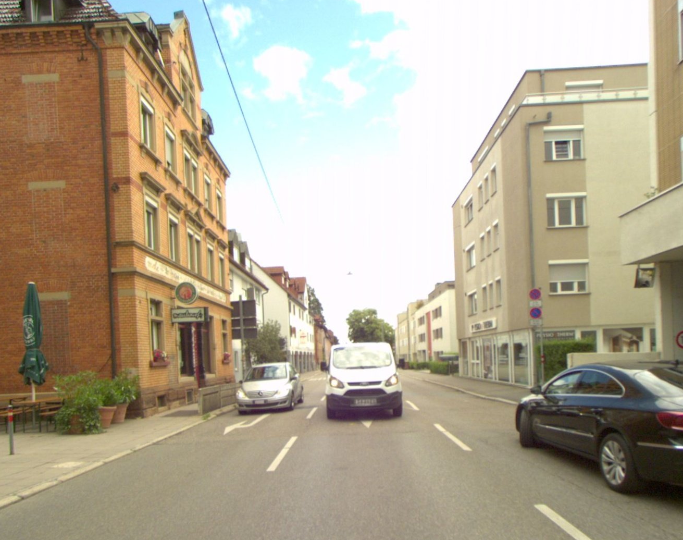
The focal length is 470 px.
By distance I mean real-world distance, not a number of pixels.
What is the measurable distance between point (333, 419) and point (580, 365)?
8.20 metres

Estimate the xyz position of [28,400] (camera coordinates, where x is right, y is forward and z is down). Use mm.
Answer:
(-9233, 13465, 3822)

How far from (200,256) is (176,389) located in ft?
21.3

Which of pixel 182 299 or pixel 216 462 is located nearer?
pixel 216 462

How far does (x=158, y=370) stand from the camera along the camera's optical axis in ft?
49.0

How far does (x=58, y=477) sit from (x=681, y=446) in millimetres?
8369

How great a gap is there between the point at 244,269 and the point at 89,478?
30659 mm

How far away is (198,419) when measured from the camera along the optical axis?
1346 centimetres

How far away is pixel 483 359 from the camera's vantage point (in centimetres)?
2683

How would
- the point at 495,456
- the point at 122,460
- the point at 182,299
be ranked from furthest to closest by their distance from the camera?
the point at 182,299, the point at 122,460, the point at 495,456

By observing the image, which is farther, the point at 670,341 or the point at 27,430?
the point at 670,341

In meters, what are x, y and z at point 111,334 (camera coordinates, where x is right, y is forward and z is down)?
(-6.68, 13.66, 1.90)

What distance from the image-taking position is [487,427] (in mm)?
10407

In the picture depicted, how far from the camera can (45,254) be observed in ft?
48.1

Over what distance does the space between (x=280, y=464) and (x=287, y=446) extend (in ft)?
4.89

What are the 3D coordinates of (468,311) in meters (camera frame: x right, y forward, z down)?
(7.95, 29.85, 2.71)

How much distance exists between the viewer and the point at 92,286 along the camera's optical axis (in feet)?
46.2

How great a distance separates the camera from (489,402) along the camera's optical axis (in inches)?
646

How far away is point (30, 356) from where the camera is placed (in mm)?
11755

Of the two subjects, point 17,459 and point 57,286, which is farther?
point 57,286

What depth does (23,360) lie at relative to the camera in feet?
45.1

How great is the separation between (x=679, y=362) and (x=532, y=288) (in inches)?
248

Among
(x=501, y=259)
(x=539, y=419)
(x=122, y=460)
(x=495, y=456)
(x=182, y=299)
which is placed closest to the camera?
(x=539, y=419)
